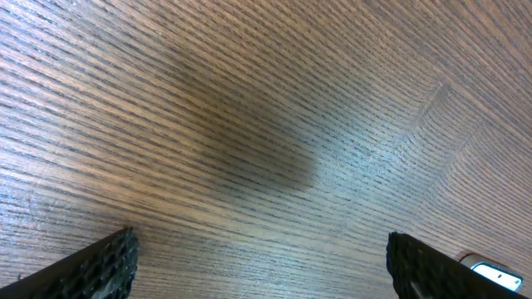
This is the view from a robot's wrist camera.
In the eye-in-hand camera, the up/down gap between the gripper's aim and the phone is 7 cm down.
To be in line with the phone, the fingertips should slide 14 cm to the right.
Looking down the gripper's axis, the fingertips are behind the phone by 5 cm.
